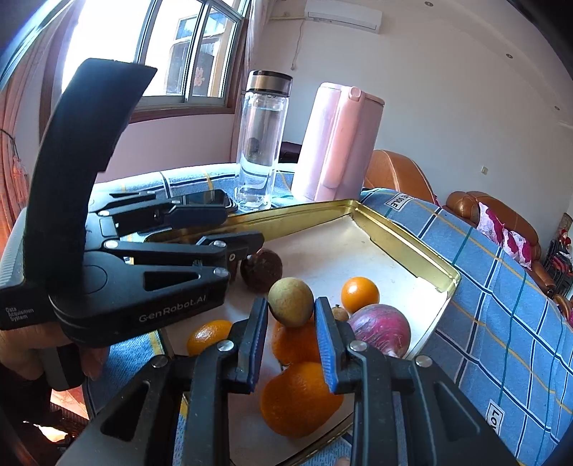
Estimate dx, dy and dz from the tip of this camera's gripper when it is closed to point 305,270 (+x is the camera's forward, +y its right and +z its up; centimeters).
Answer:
(10.4, 1.6, 1.2)

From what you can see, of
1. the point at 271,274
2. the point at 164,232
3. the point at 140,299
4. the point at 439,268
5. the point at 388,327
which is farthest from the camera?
the point at 439,268

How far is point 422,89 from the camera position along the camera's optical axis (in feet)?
5.133

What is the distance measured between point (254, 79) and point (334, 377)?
0.326 m

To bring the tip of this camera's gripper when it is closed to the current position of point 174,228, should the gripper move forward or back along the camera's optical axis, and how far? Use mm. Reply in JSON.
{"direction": "forward", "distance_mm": 21}

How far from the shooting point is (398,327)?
0.126m

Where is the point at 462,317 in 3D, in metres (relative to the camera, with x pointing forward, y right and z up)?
(0.213, 0.230, -0.094)

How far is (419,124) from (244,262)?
2538mm

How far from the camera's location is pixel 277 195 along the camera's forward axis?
0.403 metres

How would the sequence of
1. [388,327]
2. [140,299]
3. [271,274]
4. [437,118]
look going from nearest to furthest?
[140,299]
[388,327]
[271,274]
[437,118]

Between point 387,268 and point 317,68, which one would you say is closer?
point 387,268

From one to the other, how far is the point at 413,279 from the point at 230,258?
0.764 ft

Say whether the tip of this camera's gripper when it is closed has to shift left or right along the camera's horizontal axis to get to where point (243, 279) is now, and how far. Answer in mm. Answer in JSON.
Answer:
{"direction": "left", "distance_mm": 41}

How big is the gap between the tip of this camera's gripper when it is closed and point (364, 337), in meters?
0.053

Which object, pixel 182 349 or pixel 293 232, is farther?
pixel 293 232

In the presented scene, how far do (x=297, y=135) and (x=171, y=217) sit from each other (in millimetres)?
2393

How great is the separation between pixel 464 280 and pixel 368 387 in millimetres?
333

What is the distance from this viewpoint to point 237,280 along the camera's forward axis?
0.200 metres

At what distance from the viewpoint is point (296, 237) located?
0.907ft

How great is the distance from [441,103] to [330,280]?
263.6 cm

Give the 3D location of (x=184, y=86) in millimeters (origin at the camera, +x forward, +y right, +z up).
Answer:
(1161, -772, 1181)

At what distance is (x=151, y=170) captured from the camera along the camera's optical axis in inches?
44.98

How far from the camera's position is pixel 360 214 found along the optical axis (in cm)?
31.3

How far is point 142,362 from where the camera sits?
0.384 feet

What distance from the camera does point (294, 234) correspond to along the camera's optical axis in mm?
280

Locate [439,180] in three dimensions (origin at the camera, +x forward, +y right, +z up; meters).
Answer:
(2.040, 1.745, 0.764)
